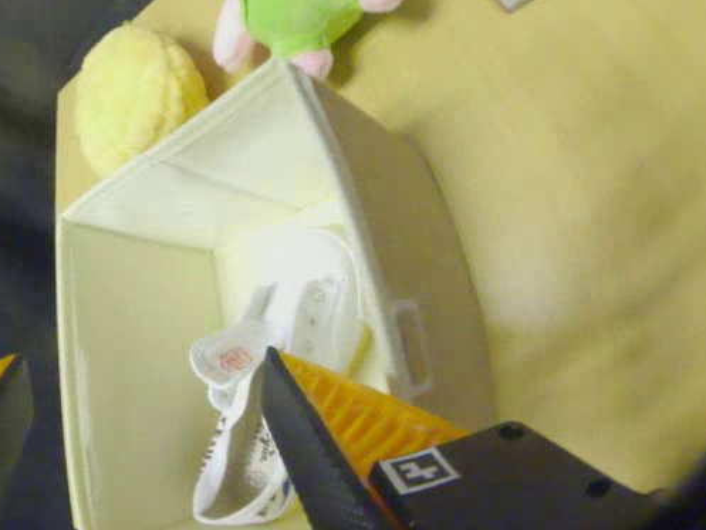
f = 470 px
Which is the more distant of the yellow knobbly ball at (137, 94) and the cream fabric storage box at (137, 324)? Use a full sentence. Comparing the cream fabric storage box at (137, 324) and the yellow knobbly ball at (137, 94), the more distant object is the yellow knobbly ball.
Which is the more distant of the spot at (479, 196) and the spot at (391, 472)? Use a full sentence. Comparing the spot at (391, 472) and the spot at (479, 196), the more distant object is the spot at (479, 196).
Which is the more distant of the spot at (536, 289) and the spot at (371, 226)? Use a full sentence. Comparing the spot at (371, 226) and the spot at (536, 289), the more distant object is the spot at (536, 289).
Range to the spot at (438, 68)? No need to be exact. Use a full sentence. The picture puts the spot at (438, 68) at a depth of 33 centimetres.
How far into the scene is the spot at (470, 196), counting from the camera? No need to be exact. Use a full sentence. The camera is separated from the spot at (470, 196) by 32 centimetres.
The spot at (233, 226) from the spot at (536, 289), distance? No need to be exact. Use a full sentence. Going straight from the spot at (233, 226) to the spot at (536, 289) covers 23 centimetres.
